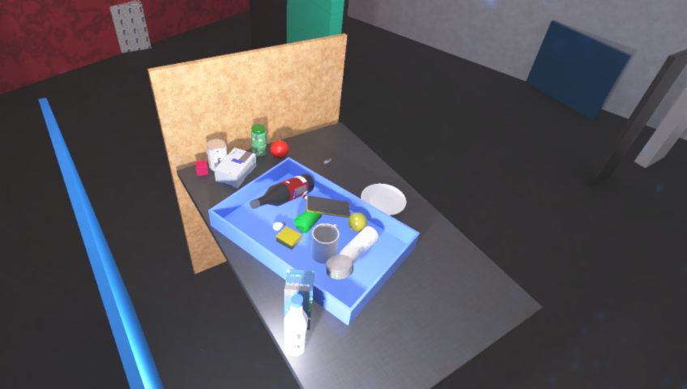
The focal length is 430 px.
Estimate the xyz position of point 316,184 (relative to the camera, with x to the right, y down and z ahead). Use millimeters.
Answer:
(-105, -39, 1676)

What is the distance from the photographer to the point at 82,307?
200.9cm

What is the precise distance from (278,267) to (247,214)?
0.292 metres

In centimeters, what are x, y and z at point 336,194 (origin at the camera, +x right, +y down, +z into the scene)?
(-2.6, 0.2, 163.3)

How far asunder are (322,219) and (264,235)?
0.715 ft

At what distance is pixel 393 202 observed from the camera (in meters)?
1.681

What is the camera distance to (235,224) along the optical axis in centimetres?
152.2

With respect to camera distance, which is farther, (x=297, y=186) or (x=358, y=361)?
(x=297, y=186)

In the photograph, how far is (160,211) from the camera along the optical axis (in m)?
2.493

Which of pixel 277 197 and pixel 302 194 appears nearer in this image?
pixel 277 197

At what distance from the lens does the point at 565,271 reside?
8.043 feet

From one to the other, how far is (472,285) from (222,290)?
1.267 metres

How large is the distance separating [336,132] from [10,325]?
1.682 m

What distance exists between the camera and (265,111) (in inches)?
71.70

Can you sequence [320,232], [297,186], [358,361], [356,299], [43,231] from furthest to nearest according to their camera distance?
[43,231] → [297,186] → [320,232] → [356,299] → [358,361]

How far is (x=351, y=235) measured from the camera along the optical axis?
60.44 inches

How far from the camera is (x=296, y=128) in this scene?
198.0cm

